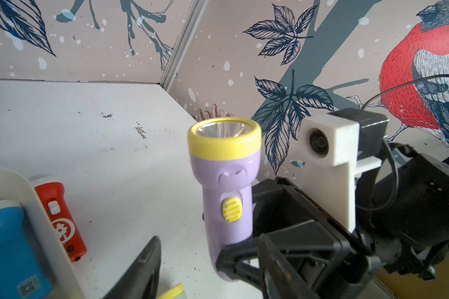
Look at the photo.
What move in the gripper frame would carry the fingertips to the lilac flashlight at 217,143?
0.4 cm to the right, then 5.0 cm up, then 1.4 cm forward
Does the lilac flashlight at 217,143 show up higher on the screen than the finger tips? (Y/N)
Y
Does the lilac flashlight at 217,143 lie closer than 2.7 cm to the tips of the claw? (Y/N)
N
